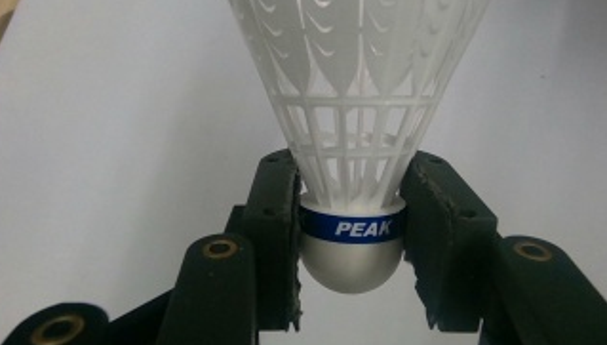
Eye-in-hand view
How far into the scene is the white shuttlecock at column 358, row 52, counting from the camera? 65 mm.
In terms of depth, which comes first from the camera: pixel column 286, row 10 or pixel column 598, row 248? Pixel column 286, row 10.
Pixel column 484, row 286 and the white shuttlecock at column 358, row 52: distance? 48 mm.
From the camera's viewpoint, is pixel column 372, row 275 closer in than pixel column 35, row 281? Yep.
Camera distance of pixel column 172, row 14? 305 mm.
